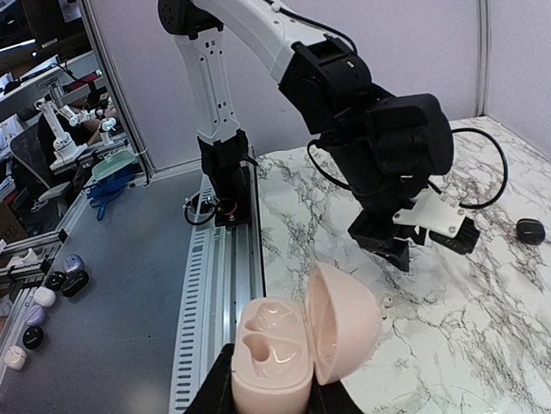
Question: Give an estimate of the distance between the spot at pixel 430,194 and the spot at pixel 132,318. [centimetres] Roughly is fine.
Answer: Estimated: 45 centimetres.

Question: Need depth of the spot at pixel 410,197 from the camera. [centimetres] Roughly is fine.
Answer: The depth is 28 centimetres.

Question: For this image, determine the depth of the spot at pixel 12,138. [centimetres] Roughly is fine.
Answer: Around 129 centimetres.

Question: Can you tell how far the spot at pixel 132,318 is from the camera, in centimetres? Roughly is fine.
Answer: Its depth is about 41 centimetres.

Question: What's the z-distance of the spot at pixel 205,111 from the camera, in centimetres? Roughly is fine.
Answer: Roughly 46 centimetres.

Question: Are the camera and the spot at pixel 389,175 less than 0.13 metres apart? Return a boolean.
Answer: False

